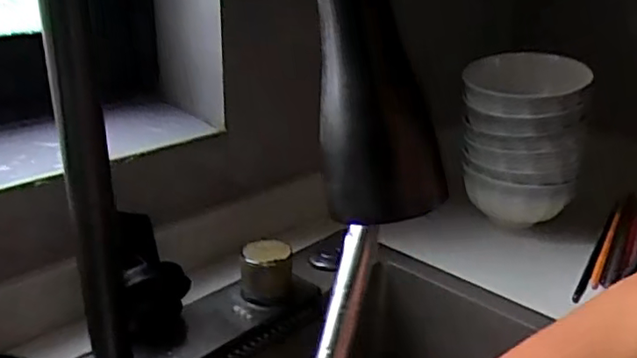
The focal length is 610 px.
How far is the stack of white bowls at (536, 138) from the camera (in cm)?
68.6
